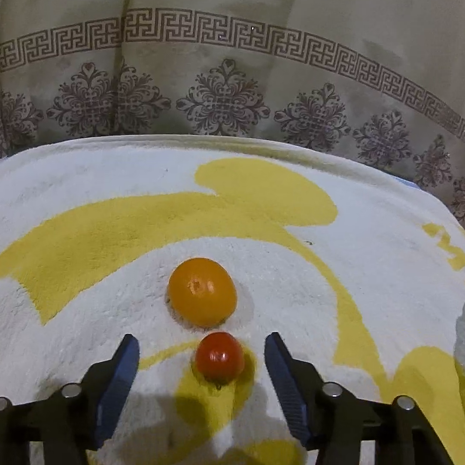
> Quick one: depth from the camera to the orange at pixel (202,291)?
I'd say 14.3 cm.
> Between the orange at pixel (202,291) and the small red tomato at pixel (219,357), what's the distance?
Around 3.7 cm.
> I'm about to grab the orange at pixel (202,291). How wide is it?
Probably around 3.8 cm.
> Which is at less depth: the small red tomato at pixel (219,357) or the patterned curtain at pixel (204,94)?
The small red tomato is closest.
